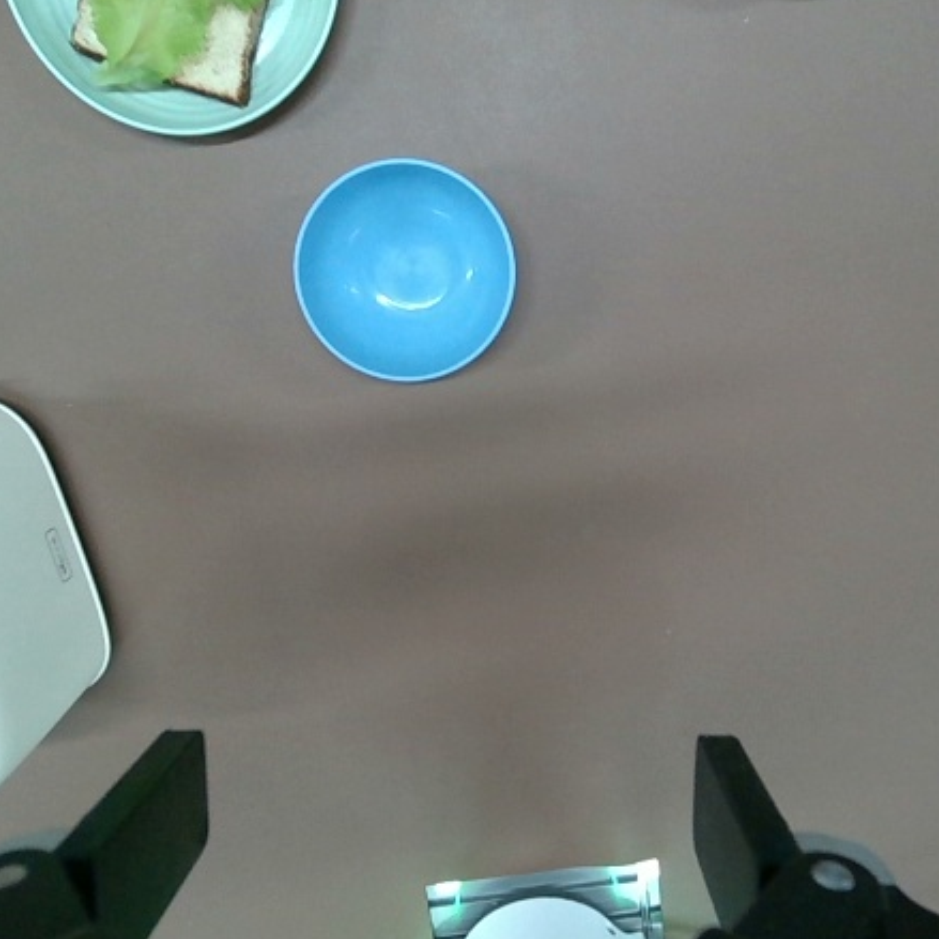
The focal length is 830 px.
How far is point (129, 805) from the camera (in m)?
0.122
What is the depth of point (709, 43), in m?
0.523
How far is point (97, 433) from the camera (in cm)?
58.3
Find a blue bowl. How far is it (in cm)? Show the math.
Location: (403, 249)
Edges: (294, 269), (514, 269)
Size in the image = 514 - 294 = 220 px
Real size ≈ 13.7 cm
Distance = focal length × real size / size in the image = 830 × 13.7 / 220 = 51.7 cm
